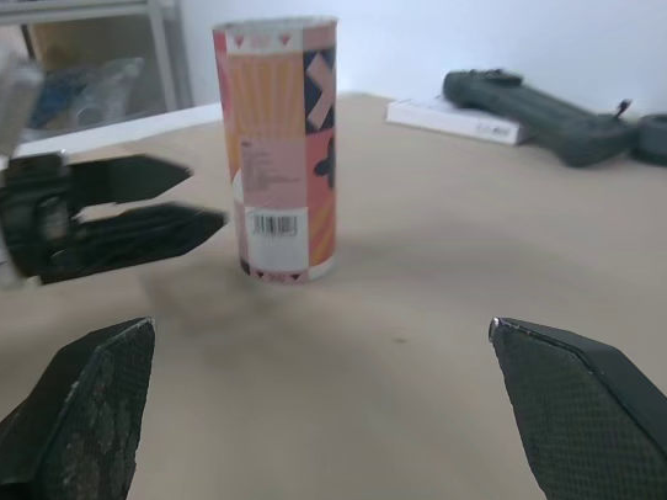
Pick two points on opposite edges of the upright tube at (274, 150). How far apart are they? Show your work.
Physical size ≈ 6.2 cm
Edges: (228, 150), (335, 150)
Apparent size = 335 - 228 = 107 px
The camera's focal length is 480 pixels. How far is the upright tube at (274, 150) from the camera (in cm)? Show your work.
Distance from the camera = focal length × physical size / apparent size = 480 × 6.2 / 107 = 27.8 cm
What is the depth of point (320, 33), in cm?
23.7
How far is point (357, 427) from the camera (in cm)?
19.5
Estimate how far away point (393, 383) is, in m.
0.216
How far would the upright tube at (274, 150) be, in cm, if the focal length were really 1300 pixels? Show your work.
Distance from the camera = focal length × physical size / apparent size = 1300 × 6.2 / 107 = 75.3 cm
